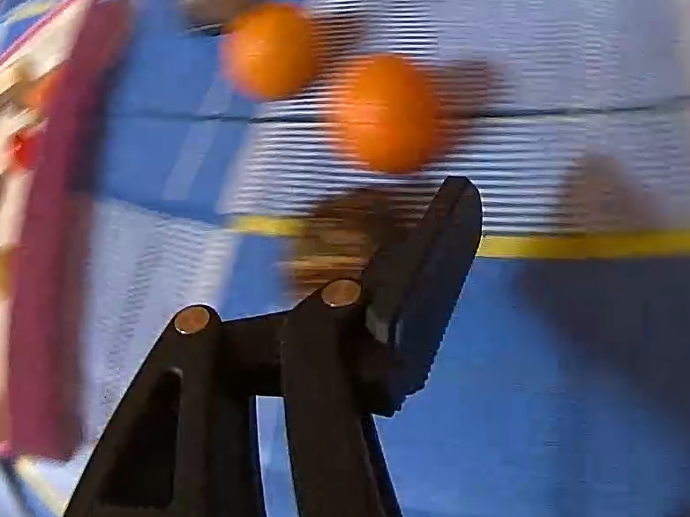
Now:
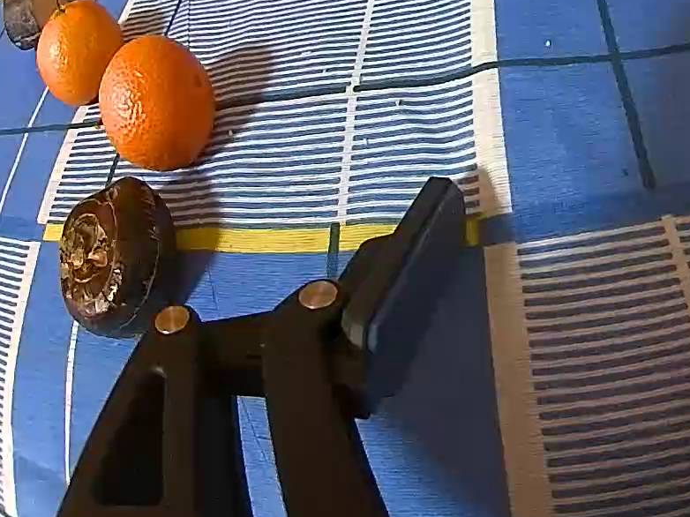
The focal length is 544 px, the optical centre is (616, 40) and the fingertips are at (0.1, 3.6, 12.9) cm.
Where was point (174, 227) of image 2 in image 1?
[402, 229]
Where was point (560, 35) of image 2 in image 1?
out of view
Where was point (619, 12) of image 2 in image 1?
out of view
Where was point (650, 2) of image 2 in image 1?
out of view
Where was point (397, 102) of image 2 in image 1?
[628, 126]
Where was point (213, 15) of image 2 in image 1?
[418, 24]
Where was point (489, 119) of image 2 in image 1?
out of view
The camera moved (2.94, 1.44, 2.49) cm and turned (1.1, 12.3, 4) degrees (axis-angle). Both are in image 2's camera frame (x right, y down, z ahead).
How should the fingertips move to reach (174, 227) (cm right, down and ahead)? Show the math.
In image 1: (402, 229)
Lens distortion: too large to triangulate
Depth by eye: about 10.6 cm
Right of the camera: about -12.2 cm
Down from the camera: about 5.2 cm
From the fingertips = (right, down, depth) - fingertips = (-12.2, 5.2, 10.6) - (0.1, 3.6, 12.9) = (-12.3, 1.6, -2.3) cm
Is that point where the fingertips would close? no
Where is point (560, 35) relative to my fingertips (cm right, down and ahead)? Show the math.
In image 1: out of view, so can't triangulate
Depth by eye: about 15.7 cm
Right of the camera = (x - centre x) * depth / focal length = (560 - 616) * 15.7 / 544 = -1.6 cm
Down from the camera = (y - centre y) * depth / focal length = (35 - 40) * 15.7 / 544 = -0.1 cm
From the fingertips = (right, down, depth) - fingertips = (-1.6, -0.1, 15.7) - (0.1, 3.6, 12.9) = (-1.7, -3.7, 2.8) cm
Is that point where the fingertips would close? no
